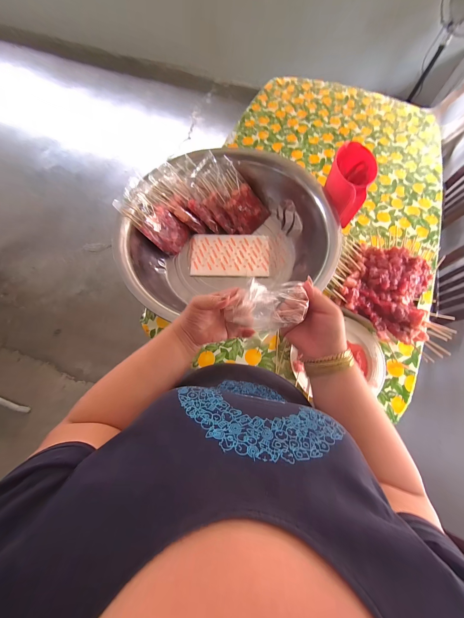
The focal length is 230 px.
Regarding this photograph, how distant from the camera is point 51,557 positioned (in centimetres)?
13.3

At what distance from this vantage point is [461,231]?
1.136m

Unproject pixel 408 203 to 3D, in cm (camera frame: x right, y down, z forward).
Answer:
(64.5, -38.4, 85.5)

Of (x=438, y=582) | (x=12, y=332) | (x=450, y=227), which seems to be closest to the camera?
(x=438, y=582)

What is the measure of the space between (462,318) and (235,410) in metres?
1.247

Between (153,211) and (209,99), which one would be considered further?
(209,99)

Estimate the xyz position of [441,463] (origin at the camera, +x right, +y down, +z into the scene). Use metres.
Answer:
(0.795, 0.588, 0.892)

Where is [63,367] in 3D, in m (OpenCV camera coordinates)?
(-0.945, 0.327, 1.315)

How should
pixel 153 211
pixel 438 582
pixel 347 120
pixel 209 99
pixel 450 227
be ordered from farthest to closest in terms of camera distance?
pixel 209 99, pixel 450 227, pixel 347 120, pixel 153 211, pixel 438 582

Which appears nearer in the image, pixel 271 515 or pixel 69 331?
pixel 271 515

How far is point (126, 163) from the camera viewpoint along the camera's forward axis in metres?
1.813

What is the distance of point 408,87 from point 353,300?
7.201ft

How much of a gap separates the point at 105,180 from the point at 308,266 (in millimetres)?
1756

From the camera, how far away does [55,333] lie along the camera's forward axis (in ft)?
4.448

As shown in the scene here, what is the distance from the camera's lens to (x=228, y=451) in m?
0.198

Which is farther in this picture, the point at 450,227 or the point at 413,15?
the point at 413,15

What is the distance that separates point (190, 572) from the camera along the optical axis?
134 millimetres

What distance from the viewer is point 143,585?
126mm

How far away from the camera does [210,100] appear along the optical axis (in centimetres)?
203.0

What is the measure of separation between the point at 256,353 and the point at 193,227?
0.458m

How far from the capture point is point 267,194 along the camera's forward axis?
0.816 metres

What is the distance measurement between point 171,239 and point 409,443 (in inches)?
50.62

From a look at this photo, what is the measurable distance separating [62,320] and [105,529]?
153.1 centimetres
